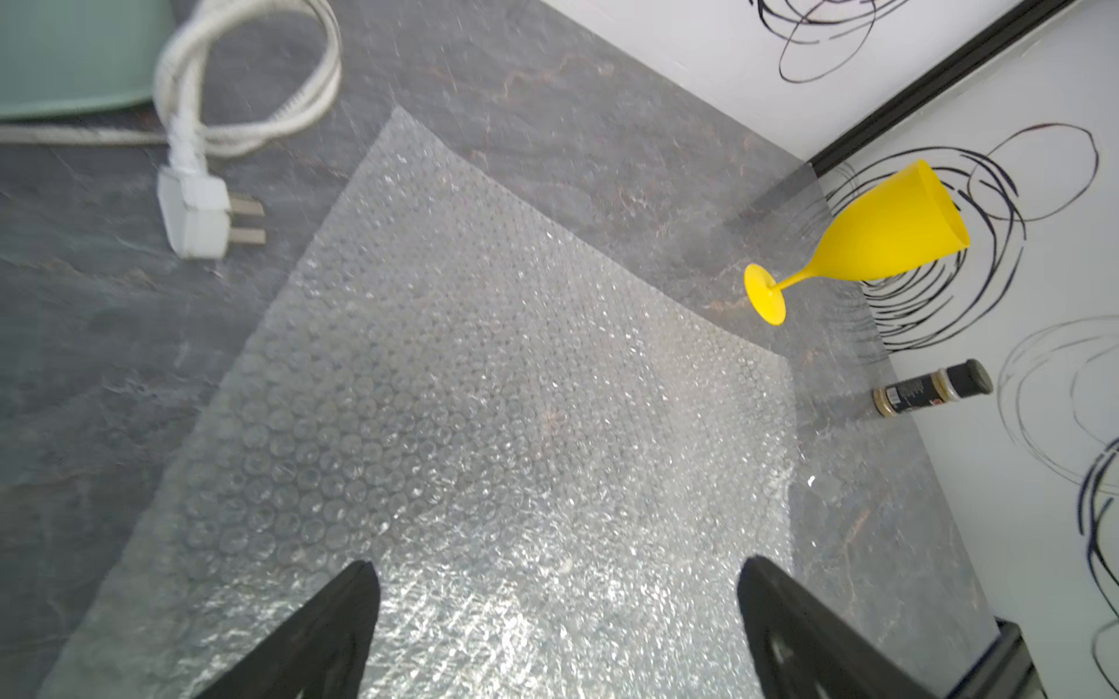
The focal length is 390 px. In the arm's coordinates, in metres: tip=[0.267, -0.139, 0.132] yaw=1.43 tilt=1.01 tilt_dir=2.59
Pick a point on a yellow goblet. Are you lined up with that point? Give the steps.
Yellow goblet: at (899, 226)
Where the gripper would land if lowered vertically: (424, 553)
Error right in the picture ≈ 0.347 m
Error up in the picture ≈ 0.238 m
Picture right, in the arm's axes = (cos(yaw), sin(yaw)) = (cos(1.43), sin(1.43)) = (0.140, 0.990)
Picture up, in the arm's axes = (-sin(yaw), cos(yaw)) = (-0.990, 0.140)
Move = error right * picture right + error up * picture up = 0.347 * (0.140, 0.990) + 0.238 * (-0.990, 0.140) = (-0.187, 0.377) m
New position = tip + move = (0.267, -0.139) + (-0.187, 0.377) = (0.080, 0.238) m
Length of the move = sqrt((-0.187)^2 + 0.377^2) = 0.421 m
Lined up (within 0.02 m)? 0.421 >= 0.02, so no
